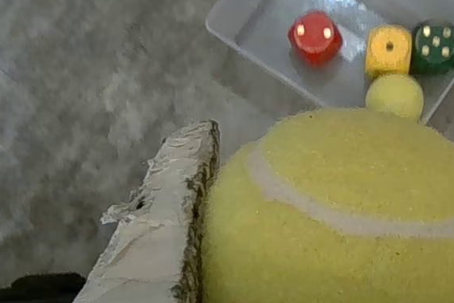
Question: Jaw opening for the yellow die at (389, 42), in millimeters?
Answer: My estimate is 50 millimeters.

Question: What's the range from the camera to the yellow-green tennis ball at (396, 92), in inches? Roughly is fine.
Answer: About 22 inches from the camera.

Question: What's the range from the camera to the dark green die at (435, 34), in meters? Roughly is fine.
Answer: It's about 0.57 meters away.

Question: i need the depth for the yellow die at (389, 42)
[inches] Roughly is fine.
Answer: Roughly 23 inches.

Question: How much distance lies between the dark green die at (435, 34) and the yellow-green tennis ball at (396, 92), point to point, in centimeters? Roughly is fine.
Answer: Somewhere around 8 centimeters.

